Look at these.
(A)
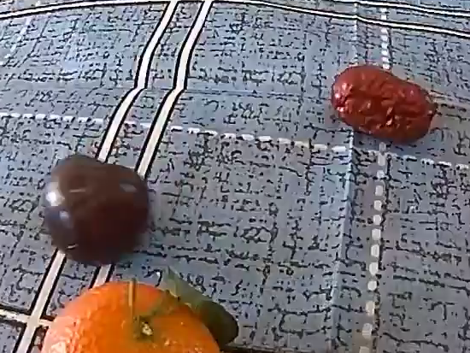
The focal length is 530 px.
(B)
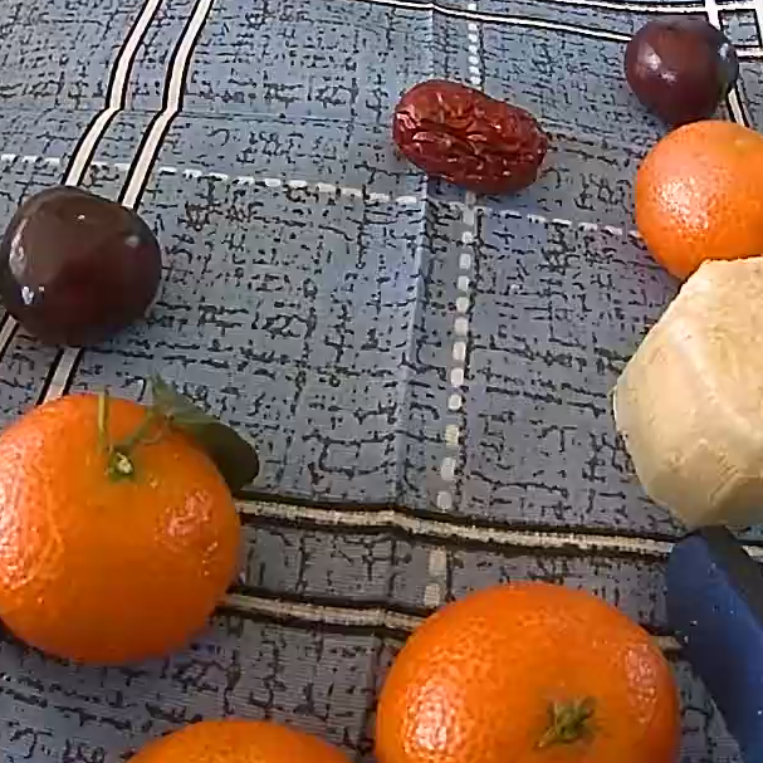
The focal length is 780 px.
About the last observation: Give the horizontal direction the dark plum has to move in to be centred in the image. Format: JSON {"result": "left"}
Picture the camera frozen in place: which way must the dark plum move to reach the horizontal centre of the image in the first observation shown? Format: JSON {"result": "right"}
